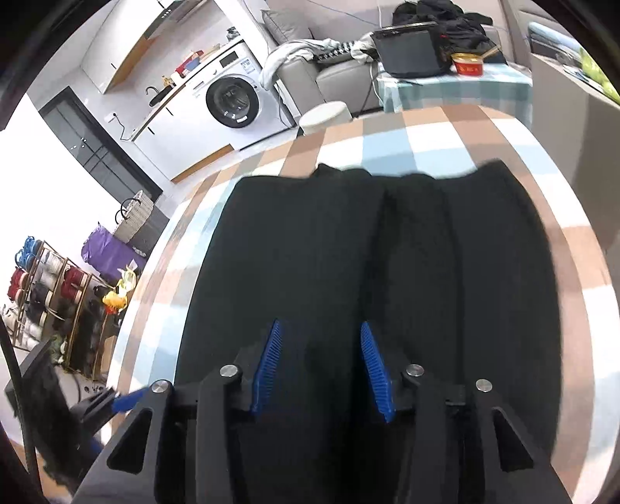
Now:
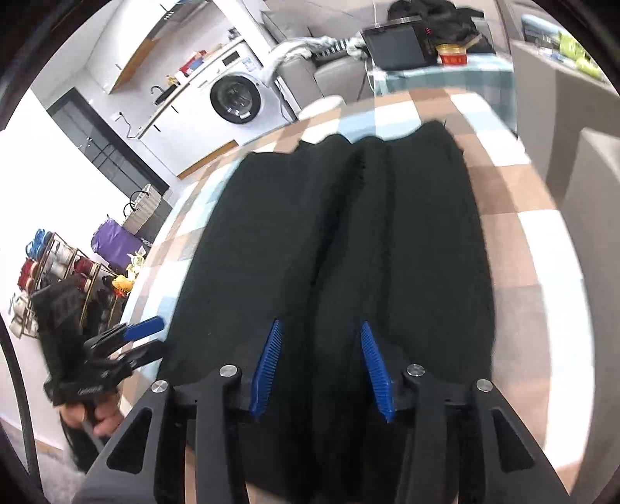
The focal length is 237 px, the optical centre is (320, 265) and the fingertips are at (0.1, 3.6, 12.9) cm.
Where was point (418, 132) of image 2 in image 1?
[477, 173]
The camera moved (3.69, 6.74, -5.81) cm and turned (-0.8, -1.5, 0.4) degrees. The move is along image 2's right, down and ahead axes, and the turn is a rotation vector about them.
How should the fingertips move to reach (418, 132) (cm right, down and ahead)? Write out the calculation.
Same point in image 1: (477, 173)
Lens distortion: too large to triangulate
Estimated depth ~ 22.4 cm
Right of the camera ~ 11.3 cm
Down from the camera ~ -15.4 cm
From the fingertips = (right, down, depth) - fingertips = (11.3, -15.4, 22.4) - (0.1, 3.6, 12.9) = (11.2, -19.0, 9.5) cm
Would closing now pinch that exact spot? no
